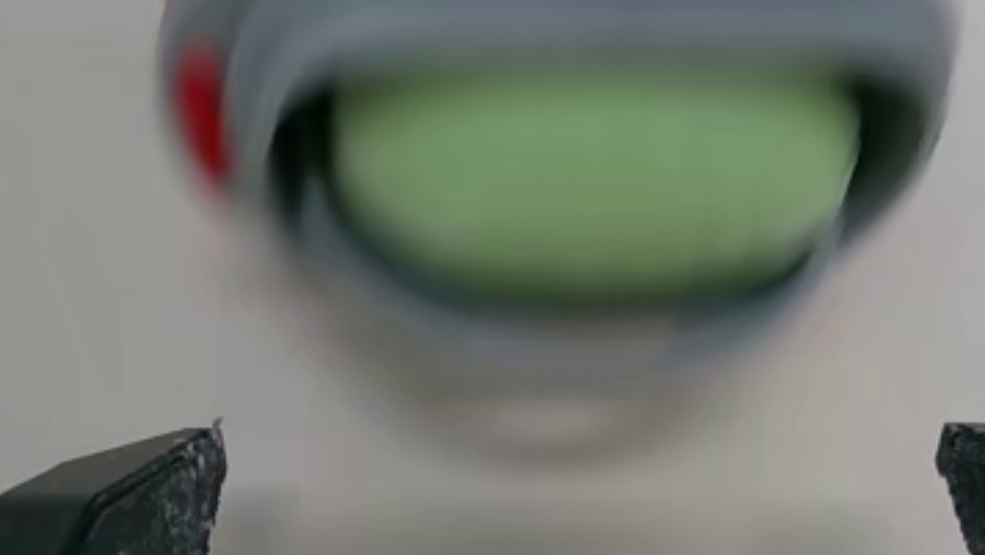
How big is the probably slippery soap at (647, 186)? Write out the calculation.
Real size ≈ 4.7 cm
Edge pixels: (341, 190), (848, 184)
Size in the image = √((848 − 341)² + (190 − 184)²) = 507 px
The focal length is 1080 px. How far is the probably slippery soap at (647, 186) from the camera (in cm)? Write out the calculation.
Depth = focal length × real size / size in the image = 1080 × 4.7 / 507 = 10.0 cm
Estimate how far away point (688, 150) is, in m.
0.094
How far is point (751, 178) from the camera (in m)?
0.095
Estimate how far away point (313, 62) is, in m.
0.091
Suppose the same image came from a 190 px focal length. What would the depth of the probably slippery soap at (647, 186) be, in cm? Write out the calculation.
Depth = focal length × real size / size in the image = 190 × 4.7 / 507 = 1.8 cm
